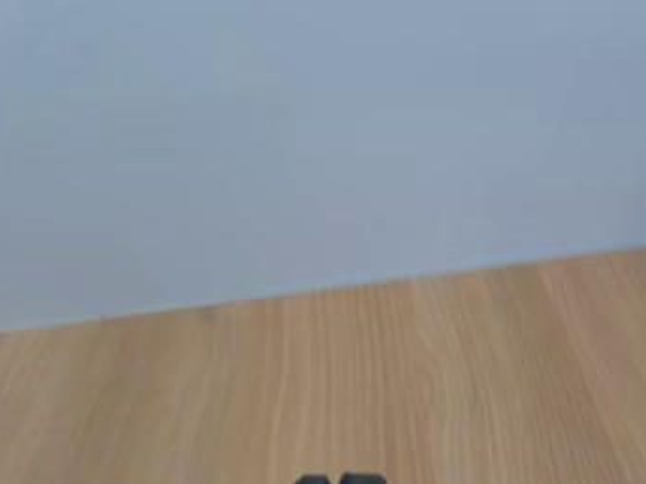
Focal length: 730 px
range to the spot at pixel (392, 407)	37.1 cm
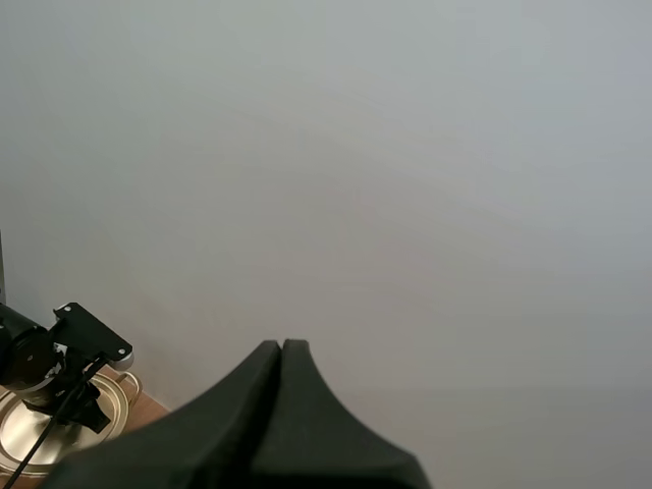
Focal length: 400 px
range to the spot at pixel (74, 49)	54.4 cm
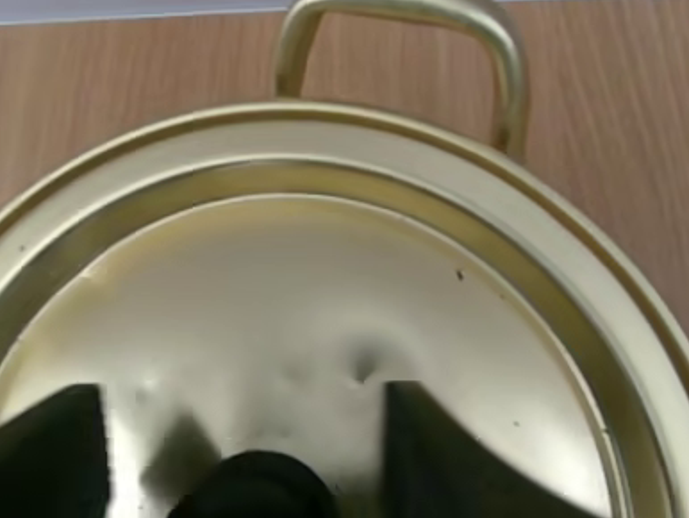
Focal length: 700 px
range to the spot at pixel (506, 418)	13.2 cm
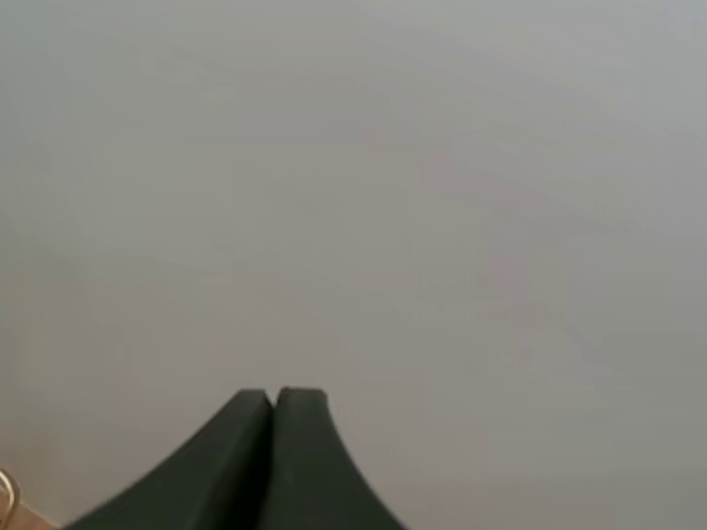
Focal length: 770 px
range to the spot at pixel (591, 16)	39.4 cm
